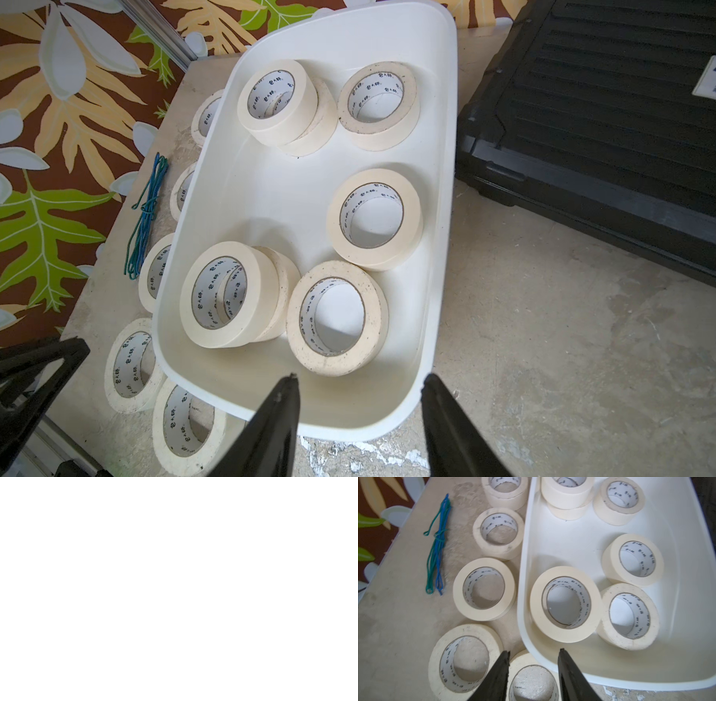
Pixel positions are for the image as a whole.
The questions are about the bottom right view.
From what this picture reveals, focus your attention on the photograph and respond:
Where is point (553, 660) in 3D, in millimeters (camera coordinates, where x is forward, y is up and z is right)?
(173, -94, 24)

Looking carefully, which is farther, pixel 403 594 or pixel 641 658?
pixel 403 594

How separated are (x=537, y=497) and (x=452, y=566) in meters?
0.23

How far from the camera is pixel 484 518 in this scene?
0.28 m

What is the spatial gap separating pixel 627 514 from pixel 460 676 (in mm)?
485

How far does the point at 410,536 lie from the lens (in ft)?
0.98

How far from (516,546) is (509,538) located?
6.0 centimetres

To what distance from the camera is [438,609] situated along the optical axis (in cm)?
26.1

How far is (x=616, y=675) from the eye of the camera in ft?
0.57

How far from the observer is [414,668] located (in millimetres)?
234

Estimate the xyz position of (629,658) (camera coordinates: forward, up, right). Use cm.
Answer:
(23.1, -12.4, 17.3)

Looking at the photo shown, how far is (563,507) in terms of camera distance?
0.28 metres

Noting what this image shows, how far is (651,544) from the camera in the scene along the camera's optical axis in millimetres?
279

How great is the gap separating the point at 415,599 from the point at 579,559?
0.37 meters

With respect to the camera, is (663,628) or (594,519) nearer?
(663,628)

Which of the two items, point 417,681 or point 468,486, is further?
point 468,486

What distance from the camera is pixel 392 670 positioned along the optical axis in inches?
9.14

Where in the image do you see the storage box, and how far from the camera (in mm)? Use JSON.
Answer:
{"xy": [571, 541], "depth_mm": 313}
